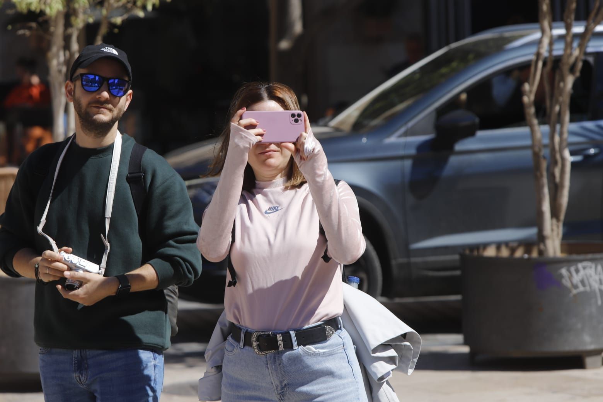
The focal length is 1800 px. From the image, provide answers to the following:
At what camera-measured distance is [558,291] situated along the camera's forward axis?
37.5 ft

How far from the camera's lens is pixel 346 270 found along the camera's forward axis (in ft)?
43.4

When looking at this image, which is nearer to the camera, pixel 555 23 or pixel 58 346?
pixel 58 346

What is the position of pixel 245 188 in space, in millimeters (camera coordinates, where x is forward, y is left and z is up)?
(5848, 181, 40)

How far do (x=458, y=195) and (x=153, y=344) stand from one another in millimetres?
7742

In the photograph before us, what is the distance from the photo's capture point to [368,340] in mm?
5664

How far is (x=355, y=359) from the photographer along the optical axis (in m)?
5.60

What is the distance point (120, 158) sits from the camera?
5.97 metres

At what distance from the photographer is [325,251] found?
5504 millimetres

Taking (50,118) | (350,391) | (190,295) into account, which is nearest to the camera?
(350,391)

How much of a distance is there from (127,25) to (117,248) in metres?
21.8

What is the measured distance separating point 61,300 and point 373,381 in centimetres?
105

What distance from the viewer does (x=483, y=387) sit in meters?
11.0

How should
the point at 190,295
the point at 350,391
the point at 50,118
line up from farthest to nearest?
the point at 50,118
the point at 190,295
the point at 350,391

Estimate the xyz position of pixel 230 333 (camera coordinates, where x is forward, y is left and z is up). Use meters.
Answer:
(5.88, 0.23, -0.43)

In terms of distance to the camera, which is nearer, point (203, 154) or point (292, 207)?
point (292, 207)

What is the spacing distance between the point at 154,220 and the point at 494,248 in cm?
711

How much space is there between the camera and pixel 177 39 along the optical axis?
27891 millimetres

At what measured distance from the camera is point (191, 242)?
6031 millimetres

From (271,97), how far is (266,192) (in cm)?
30

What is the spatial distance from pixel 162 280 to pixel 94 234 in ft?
0.88

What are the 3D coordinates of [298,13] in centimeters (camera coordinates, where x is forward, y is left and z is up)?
(2027, 4, 211)

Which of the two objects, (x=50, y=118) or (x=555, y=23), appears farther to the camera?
(x=50, y=118)
